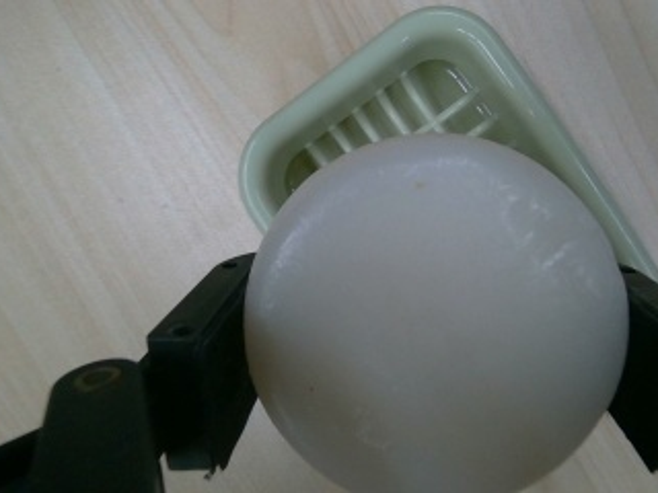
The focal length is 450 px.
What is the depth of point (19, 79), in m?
0.160
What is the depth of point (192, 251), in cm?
16.2
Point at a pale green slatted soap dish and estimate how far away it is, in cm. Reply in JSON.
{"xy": [434, 77], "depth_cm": 12.6}
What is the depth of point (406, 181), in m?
0.070
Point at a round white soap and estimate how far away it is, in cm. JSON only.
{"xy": [439, 302], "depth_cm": 7.0}
